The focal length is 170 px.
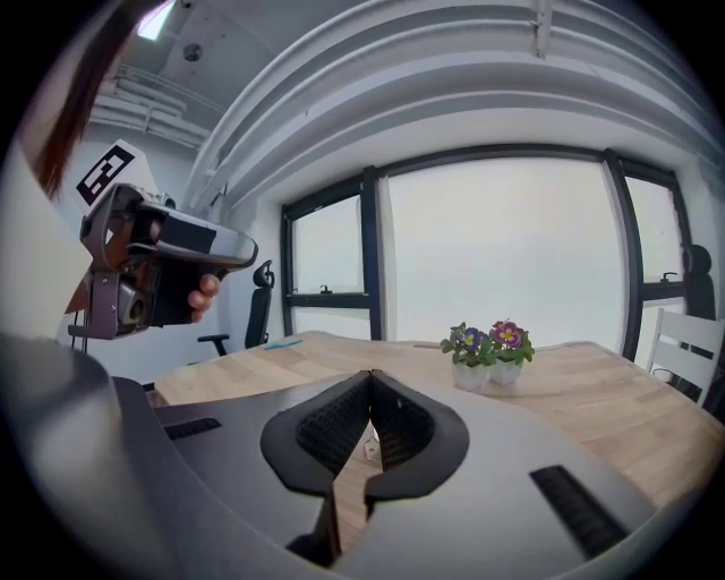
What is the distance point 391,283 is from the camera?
1111 millimetres

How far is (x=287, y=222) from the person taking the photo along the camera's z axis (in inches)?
56.95

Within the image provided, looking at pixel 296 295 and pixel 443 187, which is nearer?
pixel 443 187

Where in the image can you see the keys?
(368, 448)

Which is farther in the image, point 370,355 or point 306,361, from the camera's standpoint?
point 370,355

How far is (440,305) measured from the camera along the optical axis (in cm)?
97.4

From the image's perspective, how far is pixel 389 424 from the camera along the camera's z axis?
81 mm

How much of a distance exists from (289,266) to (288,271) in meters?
0.04

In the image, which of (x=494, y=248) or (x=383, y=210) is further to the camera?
(x=383, y=210)

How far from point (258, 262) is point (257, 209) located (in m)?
0.47

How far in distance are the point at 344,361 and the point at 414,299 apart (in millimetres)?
647

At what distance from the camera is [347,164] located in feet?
3.24

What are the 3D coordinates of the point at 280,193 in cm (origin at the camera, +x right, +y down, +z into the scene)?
(-74.1, -79.9, 123.3)

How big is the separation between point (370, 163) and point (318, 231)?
2.145 feet

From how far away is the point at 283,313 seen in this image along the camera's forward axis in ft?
4.80

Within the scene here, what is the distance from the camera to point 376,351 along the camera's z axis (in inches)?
24.65

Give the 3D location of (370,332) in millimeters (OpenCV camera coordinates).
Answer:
(15, 284, 1066)

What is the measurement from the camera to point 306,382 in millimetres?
420
